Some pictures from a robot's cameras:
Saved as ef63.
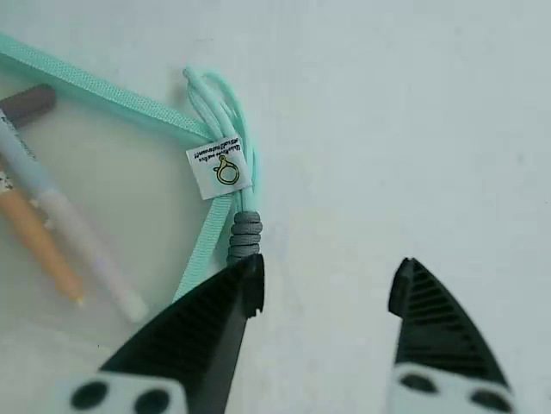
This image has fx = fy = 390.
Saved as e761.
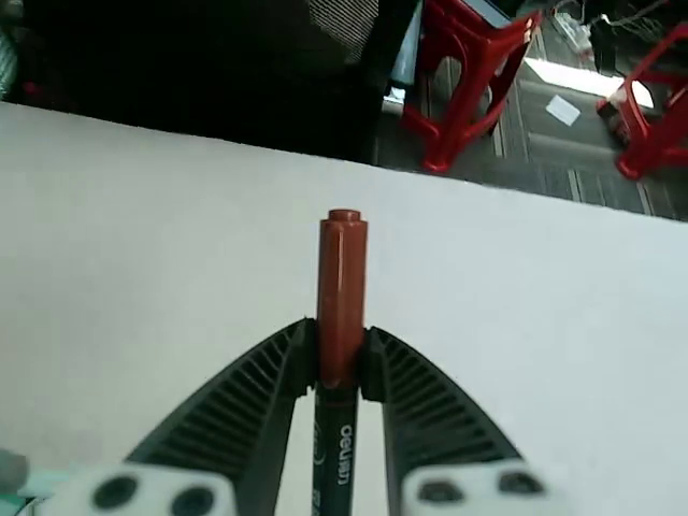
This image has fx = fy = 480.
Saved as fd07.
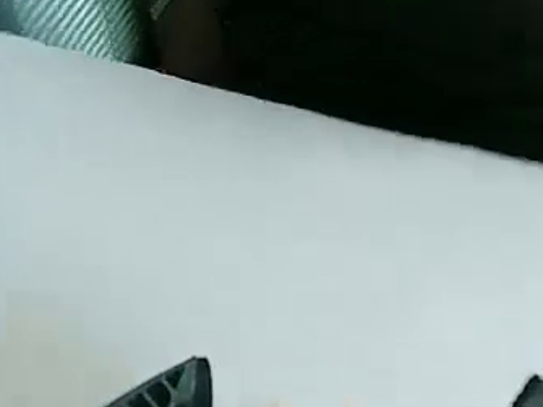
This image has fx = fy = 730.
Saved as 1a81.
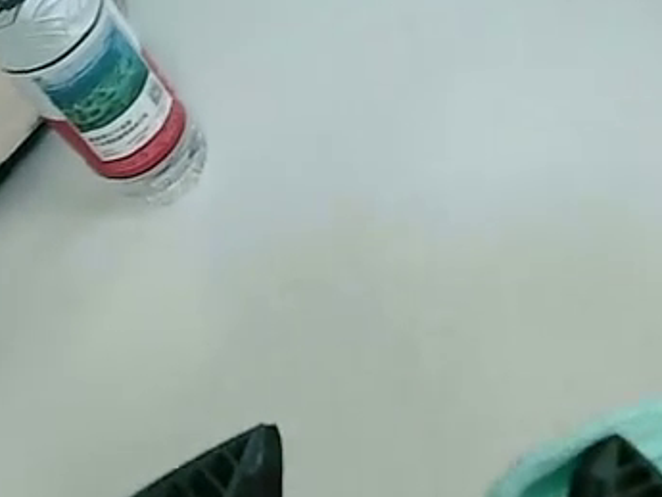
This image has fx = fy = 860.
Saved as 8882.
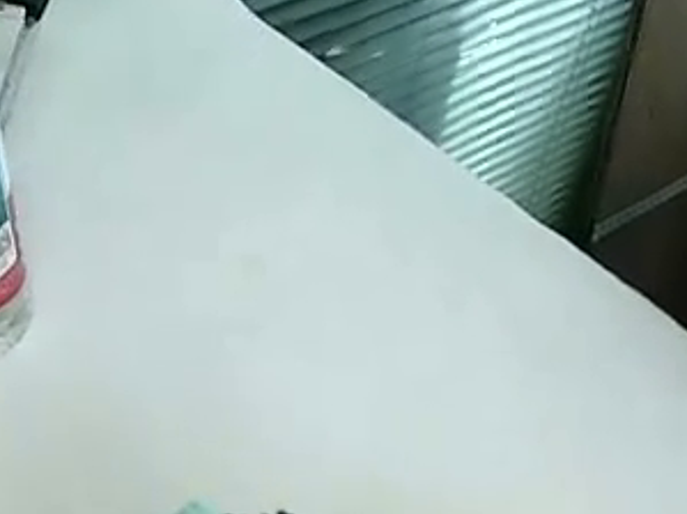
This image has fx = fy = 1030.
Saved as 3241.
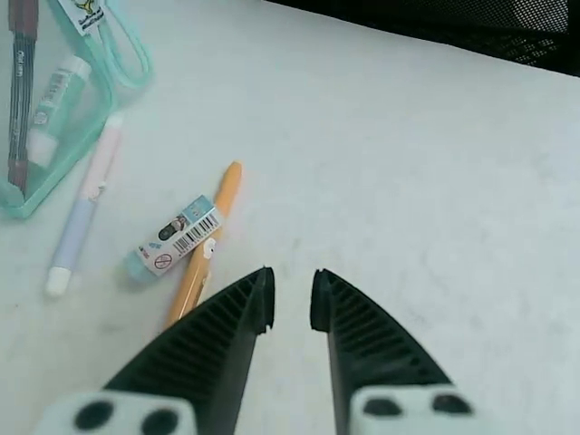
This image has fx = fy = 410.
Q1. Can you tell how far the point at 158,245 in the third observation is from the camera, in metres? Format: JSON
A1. {"value_m": 0.455}

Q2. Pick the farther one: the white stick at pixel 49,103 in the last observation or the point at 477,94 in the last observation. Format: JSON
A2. {"value": "point at 477,94 in the last observation"}

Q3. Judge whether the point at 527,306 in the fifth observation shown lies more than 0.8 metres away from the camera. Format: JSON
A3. {"value": false}

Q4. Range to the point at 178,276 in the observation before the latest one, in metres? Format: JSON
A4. {"value_m": 0.557}

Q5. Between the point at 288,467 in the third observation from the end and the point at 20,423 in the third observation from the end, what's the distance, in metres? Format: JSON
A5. {"value_m": 0.147}

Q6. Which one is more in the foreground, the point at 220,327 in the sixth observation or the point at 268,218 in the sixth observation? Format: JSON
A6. {"value": "point at 220,327 in the sixth observation"}

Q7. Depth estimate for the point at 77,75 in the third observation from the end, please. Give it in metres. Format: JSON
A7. {"value_m": 0.385}

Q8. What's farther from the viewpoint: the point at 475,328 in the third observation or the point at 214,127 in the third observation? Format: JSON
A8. {"value": "point at 214,127 in the third observation"}

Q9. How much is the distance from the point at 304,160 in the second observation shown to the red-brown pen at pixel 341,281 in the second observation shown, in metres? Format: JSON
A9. {"value_m": 0.331}

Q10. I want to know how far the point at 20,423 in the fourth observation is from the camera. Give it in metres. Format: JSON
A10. {"value_m": 0.431}

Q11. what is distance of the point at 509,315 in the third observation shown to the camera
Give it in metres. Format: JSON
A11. {"value_m": 0.422}

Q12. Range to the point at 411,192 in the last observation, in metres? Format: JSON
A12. {"value_m": 0.293}

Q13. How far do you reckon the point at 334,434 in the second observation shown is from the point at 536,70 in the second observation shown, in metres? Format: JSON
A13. {"value_m": 1.848}

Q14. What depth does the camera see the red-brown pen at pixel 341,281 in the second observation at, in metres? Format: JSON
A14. {"value_m": 0.134}

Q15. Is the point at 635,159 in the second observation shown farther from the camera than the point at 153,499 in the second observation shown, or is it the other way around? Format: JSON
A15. {"value": "point at 635,159 in the second observation shown"}

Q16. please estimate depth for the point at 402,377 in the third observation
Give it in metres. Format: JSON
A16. {"value_m": 0.402}

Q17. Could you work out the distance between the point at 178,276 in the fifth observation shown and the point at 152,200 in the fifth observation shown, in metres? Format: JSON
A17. {"value_m": 0.064}

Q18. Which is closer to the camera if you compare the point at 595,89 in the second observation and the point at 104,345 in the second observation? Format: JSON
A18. {"value": "point at 104,345 in the second observation"}

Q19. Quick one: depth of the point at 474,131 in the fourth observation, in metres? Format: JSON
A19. {"value_m": 0.440}

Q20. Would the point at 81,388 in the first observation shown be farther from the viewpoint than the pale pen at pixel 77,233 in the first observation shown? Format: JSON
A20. {"value": false}

